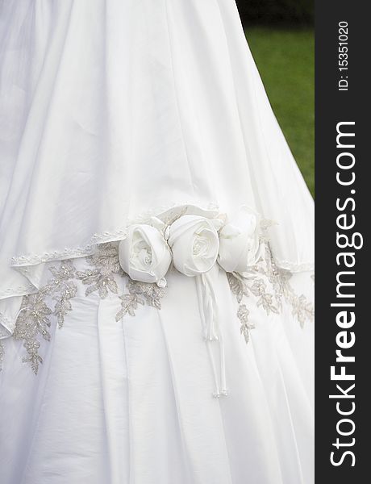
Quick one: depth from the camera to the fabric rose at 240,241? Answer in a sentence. The z-distance from the camera to the fabric rose at 240,241 is 1.52 metres.
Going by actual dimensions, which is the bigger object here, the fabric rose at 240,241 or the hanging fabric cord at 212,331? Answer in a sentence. Between the fabric rose at 240,241 and the hanging fabric cord at 212,331, the one that would be longer end to end is the hanging fabric cord.
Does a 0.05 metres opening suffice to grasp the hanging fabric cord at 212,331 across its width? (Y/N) Y
